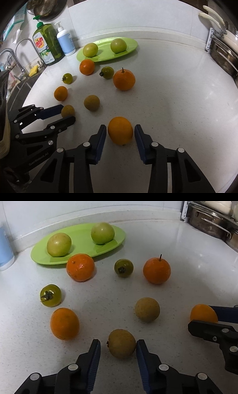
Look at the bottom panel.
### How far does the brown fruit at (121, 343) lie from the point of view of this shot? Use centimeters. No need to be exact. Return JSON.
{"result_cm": 11}

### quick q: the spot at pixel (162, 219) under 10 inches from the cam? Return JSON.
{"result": false}

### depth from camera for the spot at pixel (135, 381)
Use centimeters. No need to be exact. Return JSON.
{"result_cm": 10}

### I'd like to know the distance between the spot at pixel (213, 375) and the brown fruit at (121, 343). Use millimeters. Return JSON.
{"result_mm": 115}

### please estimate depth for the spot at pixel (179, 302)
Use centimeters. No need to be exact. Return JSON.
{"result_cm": 17}

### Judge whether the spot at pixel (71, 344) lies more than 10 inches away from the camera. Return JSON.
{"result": false}

